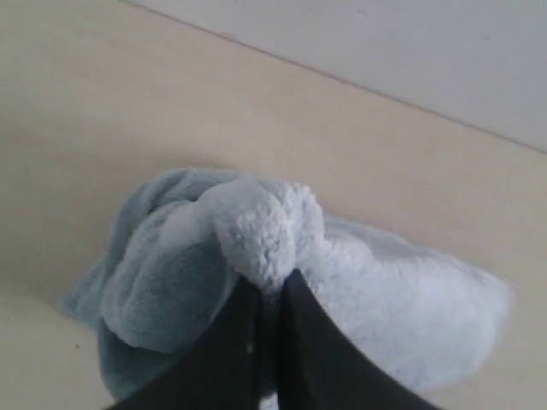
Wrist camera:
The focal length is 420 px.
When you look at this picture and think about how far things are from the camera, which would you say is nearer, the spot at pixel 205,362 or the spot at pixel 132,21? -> spot at pixel 205,362
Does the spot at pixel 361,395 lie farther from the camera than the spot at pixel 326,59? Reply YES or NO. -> NO
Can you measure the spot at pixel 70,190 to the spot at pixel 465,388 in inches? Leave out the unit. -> 15.9
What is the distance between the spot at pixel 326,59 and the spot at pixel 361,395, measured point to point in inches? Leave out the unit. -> 16.0
